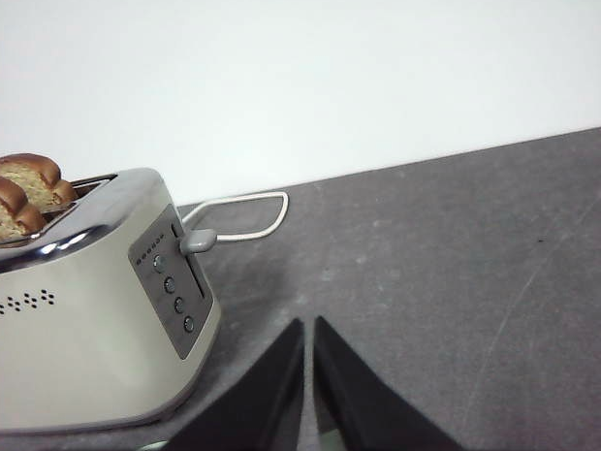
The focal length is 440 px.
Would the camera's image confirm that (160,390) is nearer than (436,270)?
Yes

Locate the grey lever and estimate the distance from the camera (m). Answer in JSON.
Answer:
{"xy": [198, 241], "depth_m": 0.377}

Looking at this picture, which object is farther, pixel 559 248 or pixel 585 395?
pixel 559 248

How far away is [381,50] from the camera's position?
0.661 metres

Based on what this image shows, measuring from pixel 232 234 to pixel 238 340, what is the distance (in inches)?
10.22

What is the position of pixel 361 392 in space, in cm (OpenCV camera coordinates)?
(1.1, 3.1, 8.1)

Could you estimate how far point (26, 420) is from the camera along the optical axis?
1.224ft

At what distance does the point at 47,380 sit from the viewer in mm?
342

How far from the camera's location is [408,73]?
0.672 m

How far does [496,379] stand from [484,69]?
49.6cm

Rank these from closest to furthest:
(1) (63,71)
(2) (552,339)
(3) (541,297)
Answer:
(2) (552,339)
(3) (541,297)
(1) (63,71)

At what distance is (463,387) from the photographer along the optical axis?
325mm

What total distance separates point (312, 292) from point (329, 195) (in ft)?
0.853

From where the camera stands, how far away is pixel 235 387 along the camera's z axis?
3.33 inches

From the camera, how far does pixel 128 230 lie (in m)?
0.323

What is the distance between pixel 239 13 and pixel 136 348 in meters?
0.529

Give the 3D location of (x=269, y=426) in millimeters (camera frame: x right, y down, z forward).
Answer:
(-5, 33, 72)

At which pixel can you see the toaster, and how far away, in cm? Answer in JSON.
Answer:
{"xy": [94, 306], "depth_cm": 30.9}

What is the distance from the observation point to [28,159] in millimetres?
383
